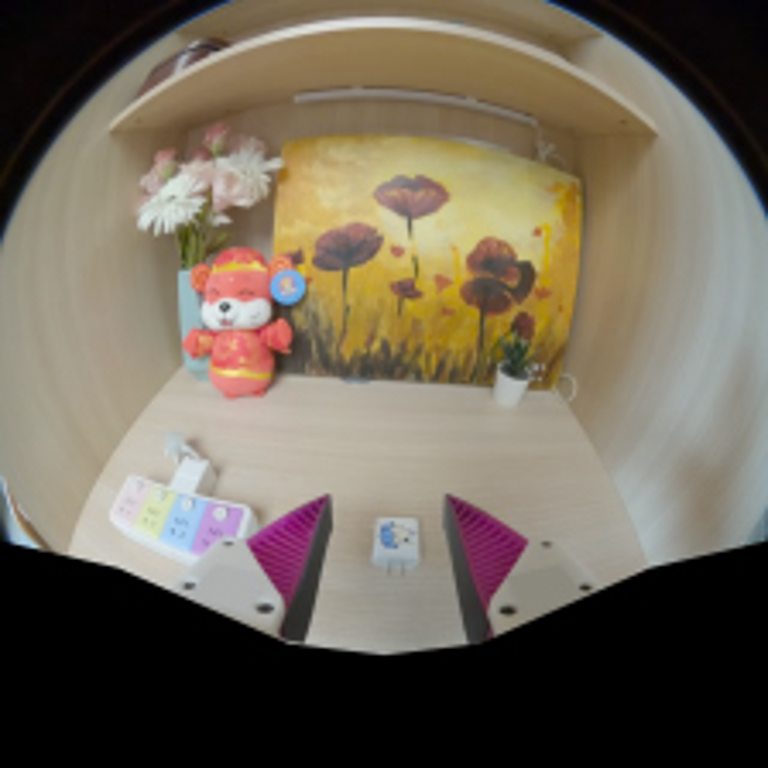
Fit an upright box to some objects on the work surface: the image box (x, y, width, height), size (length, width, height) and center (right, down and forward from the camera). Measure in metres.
- white charger: [370, 518, 52, 58]; [0.049, 0.041, 0.029]; [0.012, 0.167, 0.274] m

